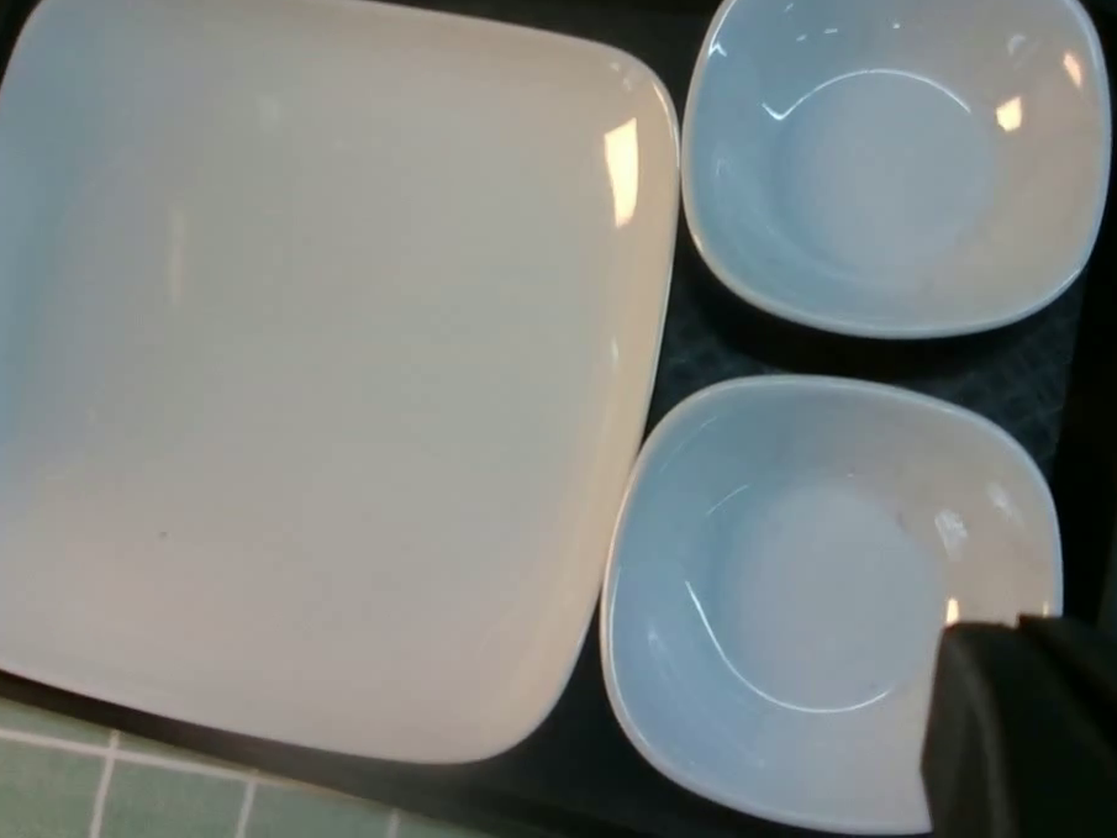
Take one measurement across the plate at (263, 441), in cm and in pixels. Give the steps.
Real size ≈ 24.5 cm
Edge pixels: (190, 722), (373, 2)
Size in the image = √((373 - 190)² + (722 - 2)²) = 743 px
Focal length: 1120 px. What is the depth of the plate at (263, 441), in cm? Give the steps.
Distance = focal length × real size / size in the image = 1120 × 24.5 / 743 = 36.9 cm
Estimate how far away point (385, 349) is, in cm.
37.1
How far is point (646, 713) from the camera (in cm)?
32.2
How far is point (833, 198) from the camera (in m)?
0.37
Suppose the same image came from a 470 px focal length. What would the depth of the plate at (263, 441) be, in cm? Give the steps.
Distance = focal length × real size / size in the image = 470 × 24.5 / 743 = 15.5 cm
